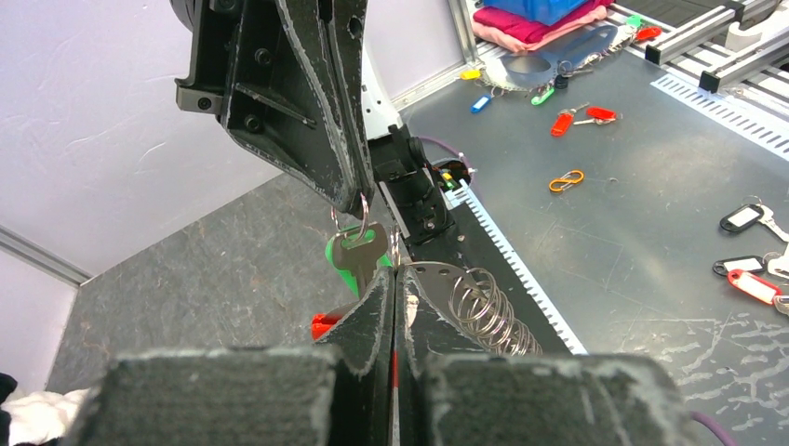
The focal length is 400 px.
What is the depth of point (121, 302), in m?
0.800
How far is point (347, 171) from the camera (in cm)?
14.9
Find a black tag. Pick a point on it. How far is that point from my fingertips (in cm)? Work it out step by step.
Where the fingertips would meet: at (395, 274), depth ≈ 14.9 cm
Black tag: at (746, 216), depth ≈ 45.3 cm
Ahead = object depth - fingertip depth = 45.3 - 14.9 = 30.4 cm
Right of the fingertips ≈ 39.6 cm
Down from the fingertips ≈ -2.8 cm
Straight-line distance = sqrt(ahead^2 + right^2 + down^2) = sqrt(30.4^2 + 39.6^2 + (-2.8)^2) = 50.0 cm
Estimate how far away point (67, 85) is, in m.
0.686
